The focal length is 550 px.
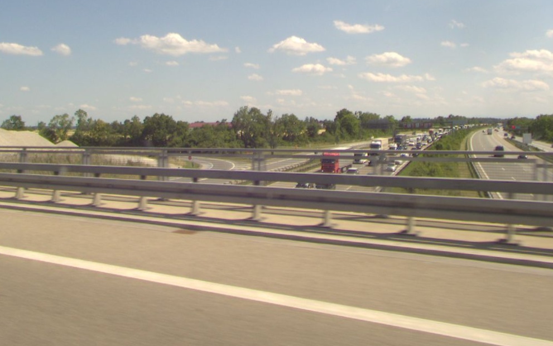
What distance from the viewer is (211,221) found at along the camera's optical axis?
9566mm

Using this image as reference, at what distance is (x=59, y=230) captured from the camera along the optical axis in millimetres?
9110

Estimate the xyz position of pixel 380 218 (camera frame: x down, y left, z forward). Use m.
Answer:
(0.73, -1.73, 9.49)

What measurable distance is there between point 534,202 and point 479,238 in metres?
1.04

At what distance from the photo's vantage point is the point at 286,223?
9.39 metres

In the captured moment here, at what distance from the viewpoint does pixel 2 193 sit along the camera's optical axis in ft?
44.3

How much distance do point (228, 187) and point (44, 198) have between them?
552 centimetres

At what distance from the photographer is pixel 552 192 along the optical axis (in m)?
7.40

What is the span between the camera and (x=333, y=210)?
8566mm

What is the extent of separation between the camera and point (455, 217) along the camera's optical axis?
7.72 m

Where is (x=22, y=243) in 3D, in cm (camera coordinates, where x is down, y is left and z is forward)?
(100, 373, 783)

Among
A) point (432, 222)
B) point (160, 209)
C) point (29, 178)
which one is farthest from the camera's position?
point (29, 178)

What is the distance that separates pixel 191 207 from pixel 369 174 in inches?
143

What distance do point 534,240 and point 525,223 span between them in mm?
827

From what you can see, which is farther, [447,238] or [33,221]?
[33,221]

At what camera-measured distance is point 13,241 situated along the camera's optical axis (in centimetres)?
807

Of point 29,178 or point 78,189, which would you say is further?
point 29,178

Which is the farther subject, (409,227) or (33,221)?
(33,221)

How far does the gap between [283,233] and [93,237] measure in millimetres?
2932

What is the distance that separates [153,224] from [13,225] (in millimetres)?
2491

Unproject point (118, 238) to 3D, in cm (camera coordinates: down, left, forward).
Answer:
(97, 244, 837)

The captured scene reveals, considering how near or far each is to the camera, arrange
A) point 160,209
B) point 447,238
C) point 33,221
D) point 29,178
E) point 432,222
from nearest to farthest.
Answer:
point 447,238 < point 432,222 < point 33,221 < point 160,209 < point 29,178

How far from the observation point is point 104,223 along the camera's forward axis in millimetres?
9872
